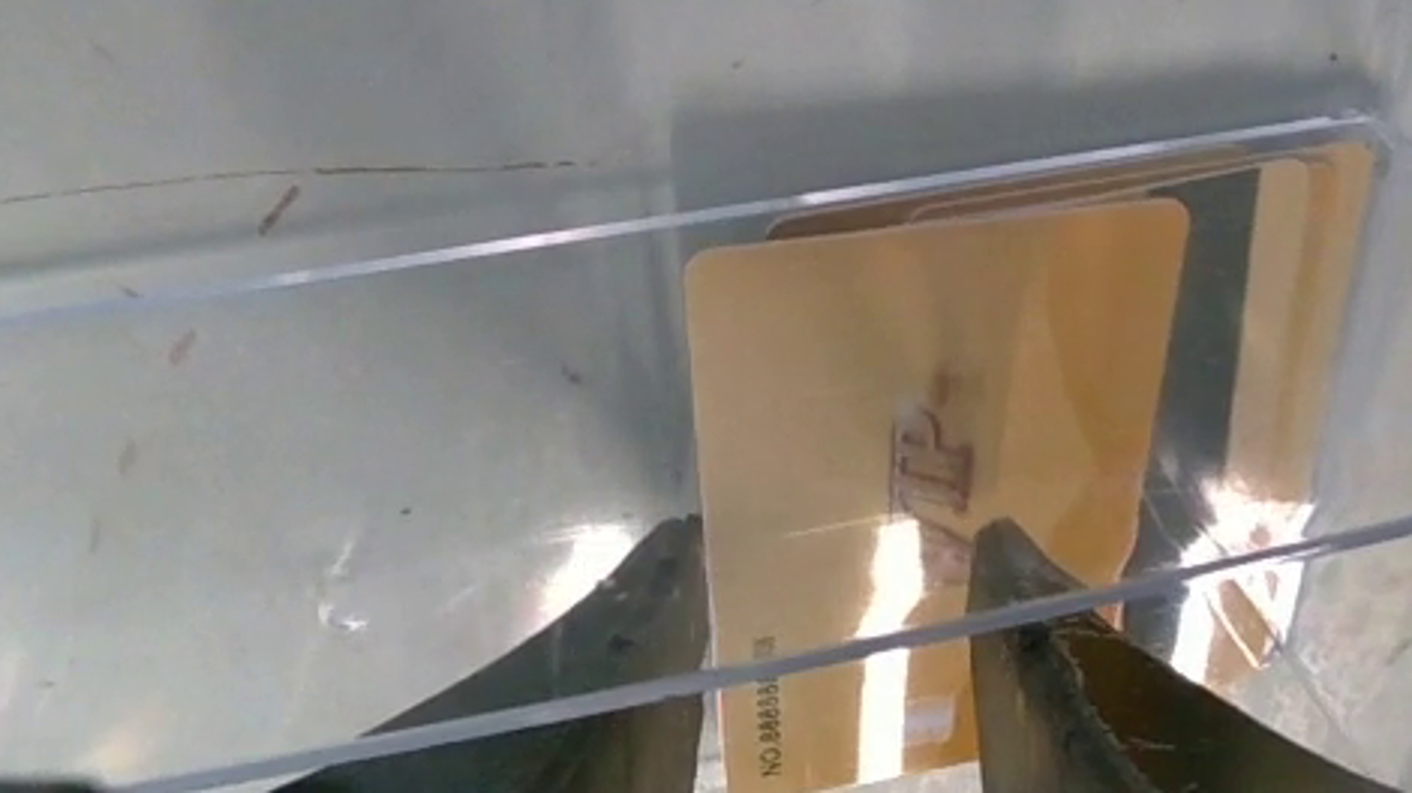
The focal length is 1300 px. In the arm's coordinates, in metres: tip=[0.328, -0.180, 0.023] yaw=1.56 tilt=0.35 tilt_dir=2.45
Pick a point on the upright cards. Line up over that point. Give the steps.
Upright cards: pixel (932, 376)
Spot straight below the gripper: (817, 508)
Offset right in the picture: about 0.014 m
Offset up in the picture: about 0.017 m
Picture right, in the arm's axes = (cos(yaw), sin(yaw)) = (cos(1.56), sin(1.56)) = (0.011, 1.000)
Picture up, in the arm's axes = (-sin(yaw), cos(yaw)) = (-1.000, 0.011)
Move = offset right * picture right + offset up * picture up = 0.014 * (0.011, 1.000) + 0.017 * (-1.000, 0.011) = (-0.017, 0.014) m
Goal = tip + move = (0.328, -0.180) + (-0.017, 0.014) = (0.311, -0.166) m
Distance to move = sqrt((-0.017)^2 + 0.014^2) = 0.022 m
Already lined up (within 0.02 m)? 0.022 >= 0.02, so no
